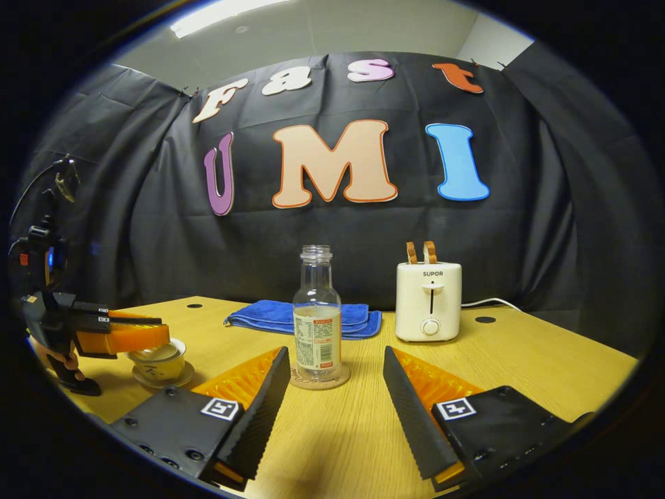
Between the white toaster at (429,301) and the folded blue towel at (267,315), the object deeper in the scene is the folded blue towel.
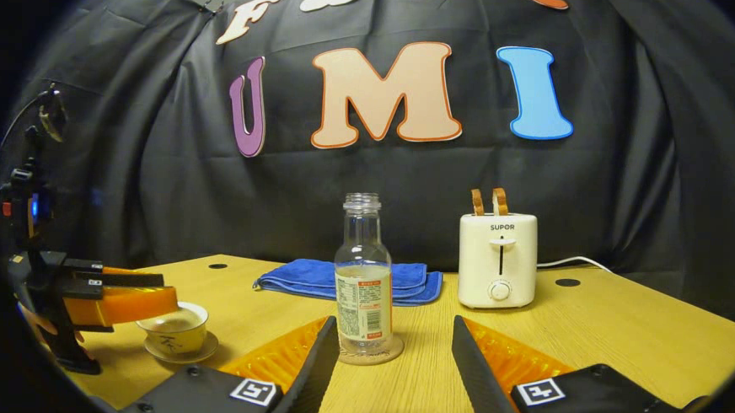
Between the coaster at (372,358) and the black cloth wall at (399,181), the object deeper in the scene is the black cloth wall.
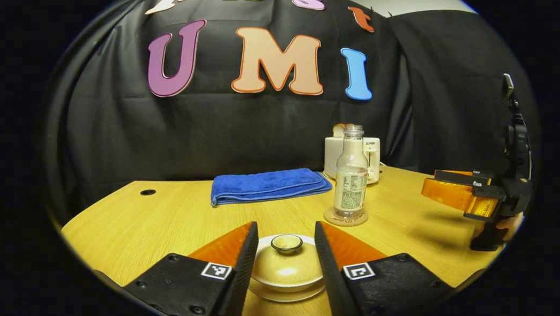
Between the spot at (243,81) and the table at (159,222), the object deeper in the scene is the spot at (243,81).
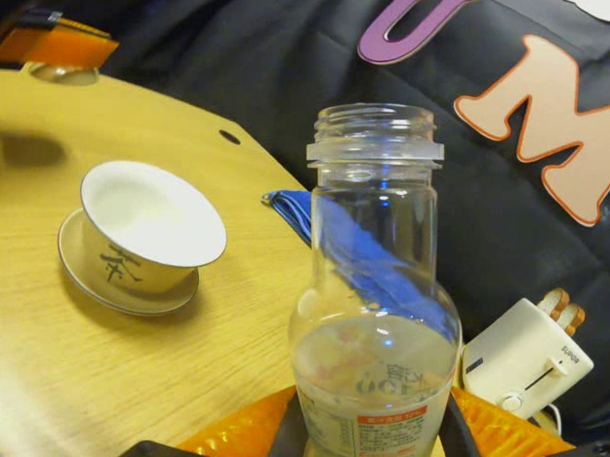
Between the spot at (301,242) and the toaster at (523,359), the object deeper in the scene is the spot at (301,242).
